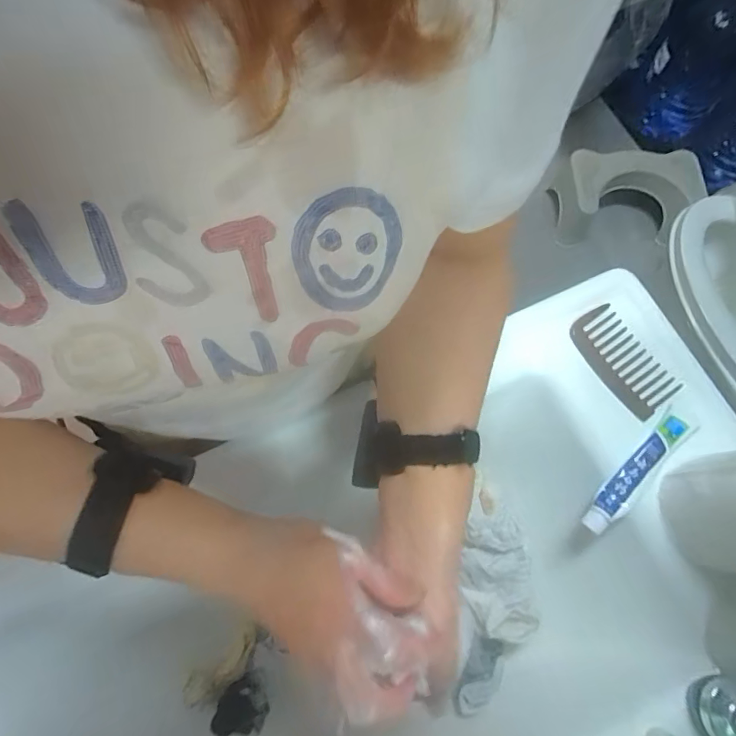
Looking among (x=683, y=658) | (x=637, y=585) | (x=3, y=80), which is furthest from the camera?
(x=637, y=585)

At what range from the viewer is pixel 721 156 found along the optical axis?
1.467m

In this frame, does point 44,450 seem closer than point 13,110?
No

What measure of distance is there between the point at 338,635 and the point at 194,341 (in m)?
0.200

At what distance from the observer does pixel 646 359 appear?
0.504 meters

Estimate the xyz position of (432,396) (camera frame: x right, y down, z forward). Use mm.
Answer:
(43, 19, 309)

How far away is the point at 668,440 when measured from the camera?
465mm

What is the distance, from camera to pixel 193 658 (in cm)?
52.7

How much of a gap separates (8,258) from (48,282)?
0.038ft

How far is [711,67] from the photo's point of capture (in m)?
1.448

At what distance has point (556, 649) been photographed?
1.626 feet

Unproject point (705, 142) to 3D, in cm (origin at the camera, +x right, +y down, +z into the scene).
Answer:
(109.0, -72.7, 150.7)

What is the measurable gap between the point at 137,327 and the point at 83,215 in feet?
0.134

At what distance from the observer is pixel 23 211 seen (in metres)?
0.132

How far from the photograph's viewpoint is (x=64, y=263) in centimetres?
14.4

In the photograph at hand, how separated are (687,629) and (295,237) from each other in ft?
1.644

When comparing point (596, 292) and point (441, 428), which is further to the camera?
point (596, 292)

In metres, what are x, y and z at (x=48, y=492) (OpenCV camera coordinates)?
(-0.178, 0.070, 0.261)

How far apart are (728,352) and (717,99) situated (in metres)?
0.991

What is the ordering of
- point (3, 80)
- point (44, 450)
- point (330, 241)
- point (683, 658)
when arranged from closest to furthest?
point (3, 80)
point (330, 241)
point (44, 450)
point (683, 658)

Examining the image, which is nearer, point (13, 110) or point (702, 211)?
point (13, 110)

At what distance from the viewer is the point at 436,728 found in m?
0.492

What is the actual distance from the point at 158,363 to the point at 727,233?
129.6 centimetres
